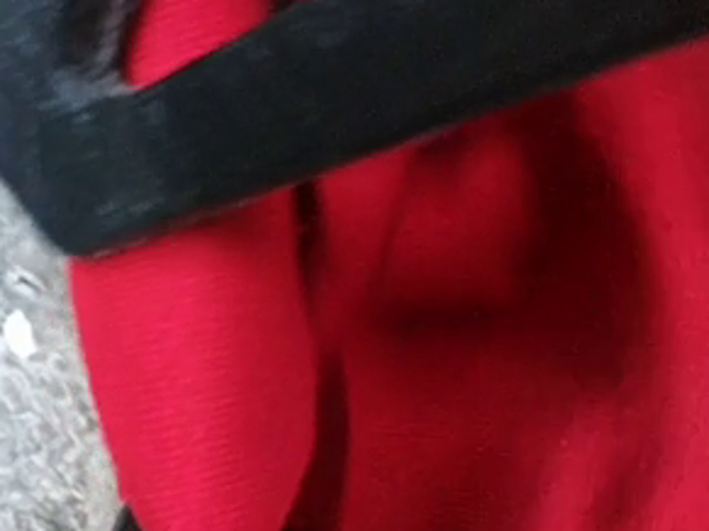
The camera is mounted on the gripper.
(1) Check which of the point at column 244, row 461 and the point at column 585, row 478 is farther from the camera.
Solution: point at column 585, row 478
(2) Estimate how far from the lens the point at column 398, row 303 is. Give it in m. A rough figure will do. Number only.
Solution: 0.10
(3) Less than 0.2 metres from the camera: is that where the point at column 101, row 473 is? (Y/N)
Solution: Y
